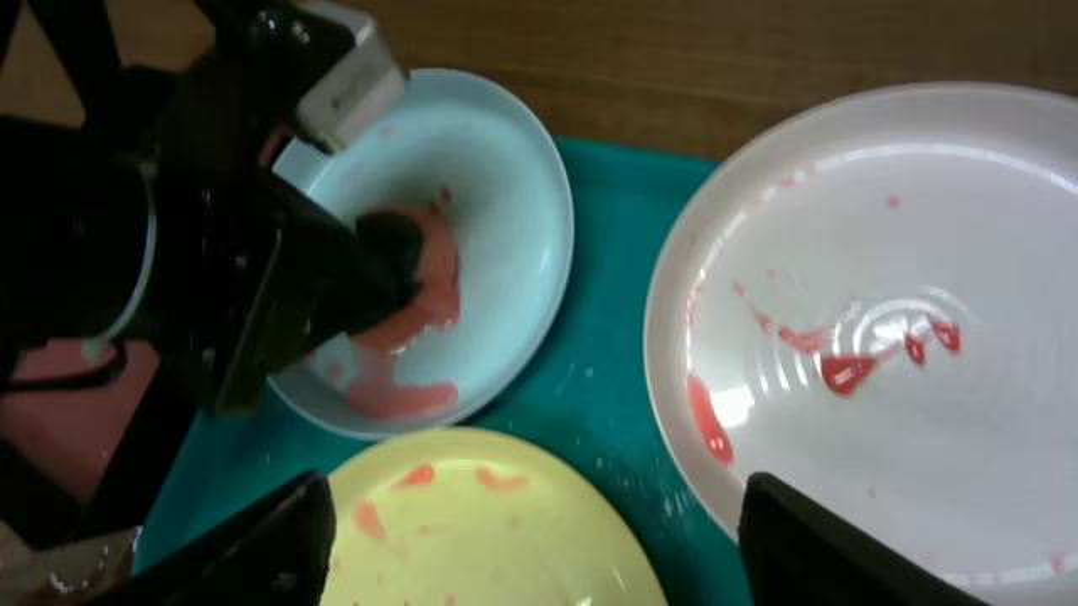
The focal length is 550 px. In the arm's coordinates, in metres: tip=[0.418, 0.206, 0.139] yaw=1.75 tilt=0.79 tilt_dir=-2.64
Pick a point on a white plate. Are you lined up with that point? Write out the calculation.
White plate: at (876, 320)
Spot straight below the gripper: (639, 487)
Offset right in the picture: about 0.093 m
Offset up in the picture: about 0.059 m
Picture right, in the arm's axes = (cos(yaw), sin(yaw)) = (cos(1.75), sin(1.75)) = (-0.178, 0.984)
Picture up, in the arm's axes = (-sin(yaw), cos(yaw)) = (-0.984, -0.178)
Move = offset right * picture right + offset up * picture up = 0.093 * (-0.178, 0.984) + 0.059 * (-0.984, -0.178) = (-0.075, 0.081) m
Target = tip + move = (0.418, 0.206) + (-0.075, 0.081) = (0.343, 0.287) m
Length of the move = sqrt((-0.075)^2 + 0.081^2) = 0.110 m
Lined up (within 0.02 m)? 0.110 >= 0.02, so no
